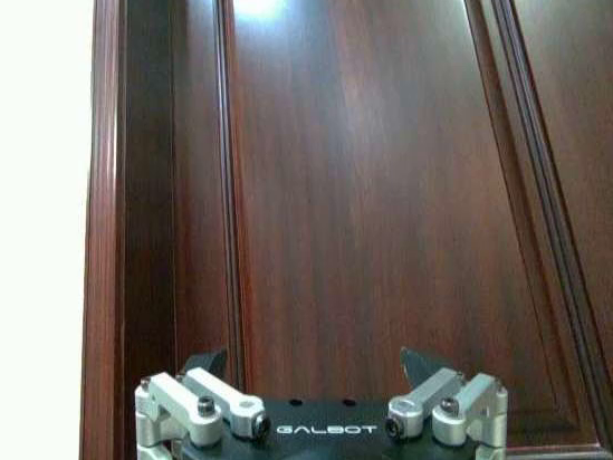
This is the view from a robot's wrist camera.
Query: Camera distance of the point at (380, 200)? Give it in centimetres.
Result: 47.6
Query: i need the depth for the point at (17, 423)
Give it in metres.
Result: 0.633
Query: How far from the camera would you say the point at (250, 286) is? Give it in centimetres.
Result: 55.4
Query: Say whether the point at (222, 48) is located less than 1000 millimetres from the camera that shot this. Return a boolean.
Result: true
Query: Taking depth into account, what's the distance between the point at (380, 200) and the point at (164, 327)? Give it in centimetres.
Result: 37.9
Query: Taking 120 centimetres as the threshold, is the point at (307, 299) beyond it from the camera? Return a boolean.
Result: false
